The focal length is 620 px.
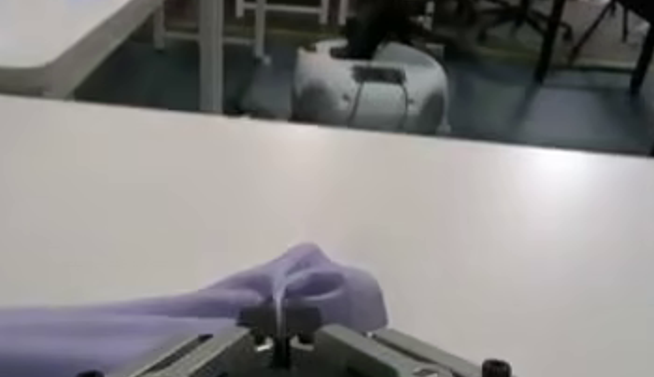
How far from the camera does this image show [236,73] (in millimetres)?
2902

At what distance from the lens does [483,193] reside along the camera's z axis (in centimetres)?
45.5

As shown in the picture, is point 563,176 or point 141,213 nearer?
point 141,213

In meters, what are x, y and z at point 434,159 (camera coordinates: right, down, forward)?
(0.083, -0.022, 0.492)

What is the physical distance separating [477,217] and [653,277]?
0.111m

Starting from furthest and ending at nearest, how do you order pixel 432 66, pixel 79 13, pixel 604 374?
pixel 432 66, pixel 79 13, pixel 604 374

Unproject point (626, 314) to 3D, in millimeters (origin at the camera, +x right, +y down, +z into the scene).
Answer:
(167, 71, 351)

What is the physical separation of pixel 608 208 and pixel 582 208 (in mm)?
20

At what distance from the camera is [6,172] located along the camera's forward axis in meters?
0.417

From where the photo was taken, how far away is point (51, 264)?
13.30 inches

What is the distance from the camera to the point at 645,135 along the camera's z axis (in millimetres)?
2642

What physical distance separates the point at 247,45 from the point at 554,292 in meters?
3.069

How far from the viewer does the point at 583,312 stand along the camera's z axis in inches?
13.72

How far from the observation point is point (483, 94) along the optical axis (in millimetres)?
2911

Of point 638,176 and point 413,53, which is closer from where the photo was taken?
point 638,176

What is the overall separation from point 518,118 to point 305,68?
3.302ft

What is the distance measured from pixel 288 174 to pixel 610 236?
8.77 inches

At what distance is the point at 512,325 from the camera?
33.3 cm

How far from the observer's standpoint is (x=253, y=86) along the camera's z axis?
277.5cm

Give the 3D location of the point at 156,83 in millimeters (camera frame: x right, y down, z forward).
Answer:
(-747, -458, 2688)

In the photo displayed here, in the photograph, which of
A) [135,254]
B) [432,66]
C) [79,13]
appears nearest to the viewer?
[135,254]

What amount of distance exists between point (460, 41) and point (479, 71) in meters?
0.433

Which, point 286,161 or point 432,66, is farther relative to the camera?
point 432,66
